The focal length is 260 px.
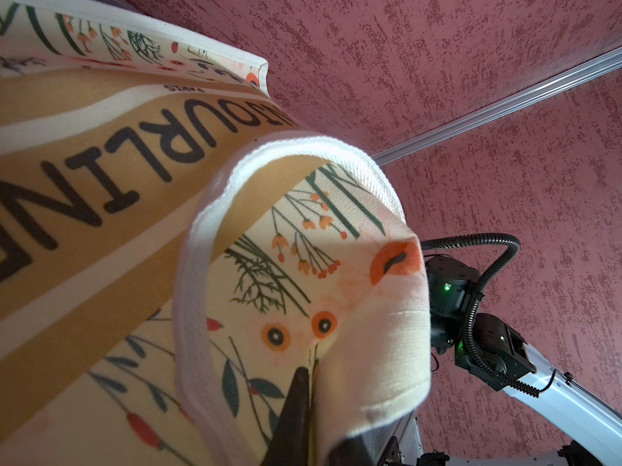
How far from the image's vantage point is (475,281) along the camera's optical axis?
33.7 centimetres

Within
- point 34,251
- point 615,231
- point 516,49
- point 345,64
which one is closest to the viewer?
point 34,251

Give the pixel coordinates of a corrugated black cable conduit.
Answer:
(471,239)

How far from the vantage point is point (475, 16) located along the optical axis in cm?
44.2

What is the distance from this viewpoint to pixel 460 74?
1.920 feet

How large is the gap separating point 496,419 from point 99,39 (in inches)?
41.39

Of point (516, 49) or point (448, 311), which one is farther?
point (516, 49)

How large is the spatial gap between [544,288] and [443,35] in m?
0.65

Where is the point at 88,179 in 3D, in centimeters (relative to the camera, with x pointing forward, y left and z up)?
(10.5, 8.7, 2.0)

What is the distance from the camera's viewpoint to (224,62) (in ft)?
0.74

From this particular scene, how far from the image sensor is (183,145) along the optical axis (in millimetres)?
128

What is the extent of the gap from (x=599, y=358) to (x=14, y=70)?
1037 mm

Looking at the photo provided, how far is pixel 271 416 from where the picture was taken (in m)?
0.11

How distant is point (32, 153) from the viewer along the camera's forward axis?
10.0 cm

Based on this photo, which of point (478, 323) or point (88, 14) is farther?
point (478, 323)

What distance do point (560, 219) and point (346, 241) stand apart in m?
0.84

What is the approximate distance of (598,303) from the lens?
0.63 m

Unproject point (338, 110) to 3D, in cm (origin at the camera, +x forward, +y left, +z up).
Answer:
(63.4, -6.8, 27.9)
